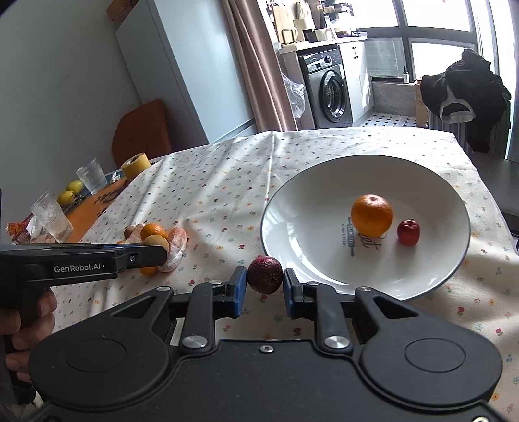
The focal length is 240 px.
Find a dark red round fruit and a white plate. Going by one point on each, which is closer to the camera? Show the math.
Dark red round fruit: pixel (265, 275), depth ~ 12.9 cm
White plate: pixel (292, 227), depth ~ 25.4 cm
Comparison: 12.9 < 25.4
Closer to the camera: dark red round fruit
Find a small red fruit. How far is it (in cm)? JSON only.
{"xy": [408, 231], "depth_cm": 19.7}
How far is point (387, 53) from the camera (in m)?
1.946
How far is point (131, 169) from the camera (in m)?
0.558
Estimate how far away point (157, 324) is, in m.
0.066
